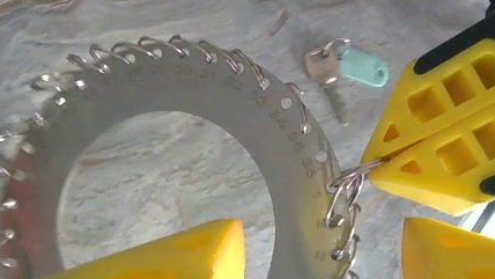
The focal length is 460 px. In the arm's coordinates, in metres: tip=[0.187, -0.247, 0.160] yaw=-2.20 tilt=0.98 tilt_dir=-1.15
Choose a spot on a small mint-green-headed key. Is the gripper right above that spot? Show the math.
Small mint-green-headed key: pixel (360, 67)
Going straight down, the gripper lands at: (131, 245)
Gap right in the picture ≈ 0.137 m
Gap up in the picture ≈ 0.117 m
Picture right, in the arm's axes = (cos(yaw), sin(yaw)) = (cos(-2.20), sin(-2.20)) = (-0.589, -0.808)
Picture up, in the arm's axes = (-sin(yaw), cos(yaw)) = (0.808, -0.589)
Move = gap right × picture right + gap up × picture up = 0.137 × (-0.589, -0.808) + 0.117 × (0.808, -0.589) = (0.014, -0.180) m
Goal = tip + move = (0.187, -0.247) + (0.014, -0.180) = (0.201, -0.427) m
Distance to move = √(0.014² + (-0.180)²) = 0.181 m
Lined up (within 0.02 m)? 0.181 ≥ 0.02, so no
